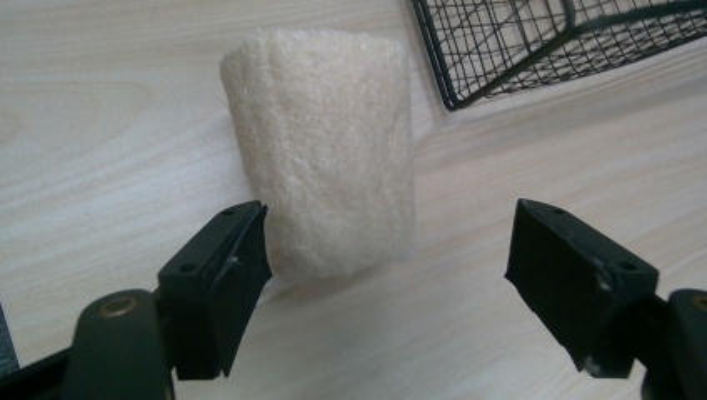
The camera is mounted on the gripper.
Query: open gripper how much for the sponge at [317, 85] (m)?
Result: Approximately 0.055 metres
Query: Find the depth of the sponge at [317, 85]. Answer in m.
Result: Approximately 0.103 metres
